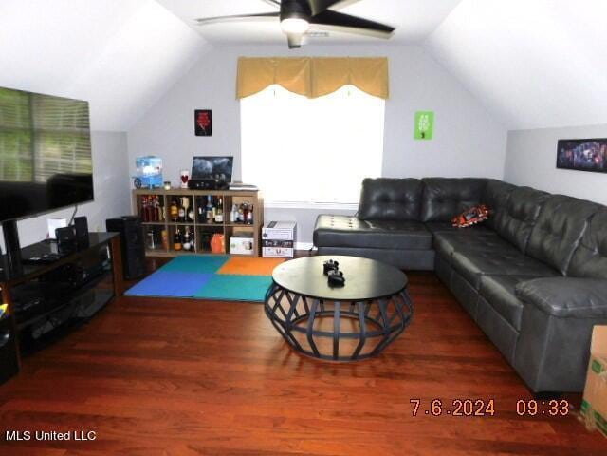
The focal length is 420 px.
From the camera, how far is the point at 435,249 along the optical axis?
12.8ft

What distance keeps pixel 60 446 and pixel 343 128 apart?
402 centimetres

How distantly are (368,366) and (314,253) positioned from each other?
2.52m

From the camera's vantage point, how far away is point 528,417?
2.04 meters

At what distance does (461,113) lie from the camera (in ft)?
15.5

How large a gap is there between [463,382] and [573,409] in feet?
1.71

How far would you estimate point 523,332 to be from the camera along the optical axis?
2207 millimetres

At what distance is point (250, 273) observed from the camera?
4.14m

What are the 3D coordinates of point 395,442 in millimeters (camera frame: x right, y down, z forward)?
(415, 959, 1878)

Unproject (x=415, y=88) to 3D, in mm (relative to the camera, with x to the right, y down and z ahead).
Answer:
(1266, -1565, 4715)

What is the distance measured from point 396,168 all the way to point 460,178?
0.71 meters

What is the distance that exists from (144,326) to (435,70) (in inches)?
156

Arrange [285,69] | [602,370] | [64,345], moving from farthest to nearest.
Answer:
[285,69]
[64,345]
[602,370]

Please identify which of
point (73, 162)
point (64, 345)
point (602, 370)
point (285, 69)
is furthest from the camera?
point (285, 69)

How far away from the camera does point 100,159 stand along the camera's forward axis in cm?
439

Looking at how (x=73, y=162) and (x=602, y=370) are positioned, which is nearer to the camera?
(x=602, y=370)

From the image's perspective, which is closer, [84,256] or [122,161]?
[84,256]

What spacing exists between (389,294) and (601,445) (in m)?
1.16

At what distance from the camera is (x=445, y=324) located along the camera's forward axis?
305 cm

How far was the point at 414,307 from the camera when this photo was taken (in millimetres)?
3377

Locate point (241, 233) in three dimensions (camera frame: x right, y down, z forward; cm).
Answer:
(-73, 6, 493)

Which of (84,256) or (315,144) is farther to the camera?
(315,144)

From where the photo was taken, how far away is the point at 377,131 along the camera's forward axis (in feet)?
16.0
